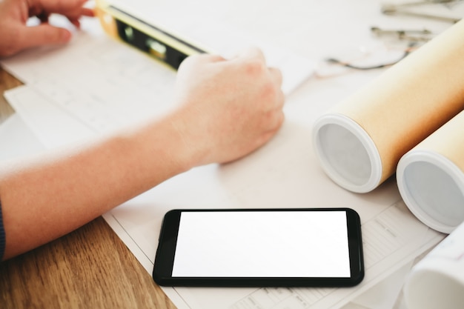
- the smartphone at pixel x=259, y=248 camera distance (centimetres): 48.8
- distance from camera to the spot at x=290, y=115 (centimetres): 60.2
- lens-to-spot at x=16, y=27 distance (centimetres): 69.5
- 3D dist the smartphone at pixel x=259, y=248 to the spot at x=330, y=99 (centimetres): 18.1
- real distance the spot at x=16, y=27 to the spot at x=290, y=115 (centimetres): 29.5
